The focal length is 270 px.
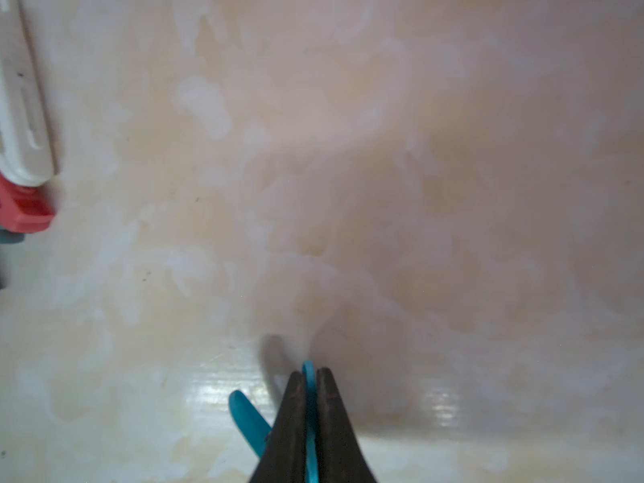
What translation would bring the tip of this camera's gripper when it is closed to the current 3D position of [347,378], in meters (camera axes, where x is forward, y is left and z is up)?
(0.009, -0.012, 0.000)

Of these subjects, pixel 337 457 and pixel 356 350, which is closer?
pixel 337 457

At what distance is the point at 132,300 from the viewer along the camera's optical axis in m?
0.11

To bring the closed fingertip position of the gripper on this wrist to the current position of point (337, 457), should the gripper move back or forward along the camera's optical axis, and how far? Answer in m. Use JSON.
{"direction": "back", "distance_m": 0.034}

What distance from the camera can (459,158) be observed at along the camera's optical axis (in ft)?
0.32

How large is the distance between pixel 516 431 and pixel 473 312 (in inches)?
1.68

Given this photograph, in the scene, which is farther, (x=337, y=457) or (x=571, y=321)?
(x=571, y=321)

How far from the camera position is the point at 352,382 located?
104 mm

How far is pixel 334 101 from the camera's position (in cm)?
9.9

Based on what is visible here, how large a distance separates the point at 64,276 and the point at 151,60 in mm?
92

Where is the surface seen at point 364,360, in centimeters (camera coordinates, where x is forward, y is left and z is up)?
(10.4, -1.6, -4.2)

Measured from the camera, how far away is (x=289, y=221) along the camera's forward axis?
10.3cm

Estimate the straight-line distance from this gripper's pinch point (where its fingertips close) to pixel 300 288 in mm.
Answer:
34

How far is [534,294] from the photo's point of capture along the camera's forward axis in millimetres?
97

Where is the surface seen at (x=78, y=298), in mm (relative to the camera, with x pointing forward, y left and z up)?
(113, 104, -23)

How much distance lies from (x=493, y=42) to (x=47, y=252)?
0.19 m

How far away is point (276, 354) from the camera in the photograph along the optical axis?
0.11 m

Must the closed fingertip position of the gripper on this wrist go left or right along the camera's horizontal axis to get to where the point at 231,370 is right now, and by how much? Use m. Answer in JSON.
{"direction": "left", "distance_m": 0.034}

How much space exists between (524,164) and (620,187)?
1.22 inches

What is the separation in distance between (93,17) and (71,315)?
0.12m

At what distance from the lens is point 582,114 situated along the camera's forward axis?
0.305 ft

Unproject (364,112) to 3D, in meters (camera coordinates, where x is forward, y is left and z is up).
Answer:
(0.099, -0.015, 0.044)

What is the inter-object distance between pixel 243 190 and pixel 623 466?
0.532ft

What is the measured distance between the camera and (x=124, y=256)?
0.11 m

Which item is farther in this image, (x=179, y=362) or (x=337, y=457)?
(x=179, y=362)
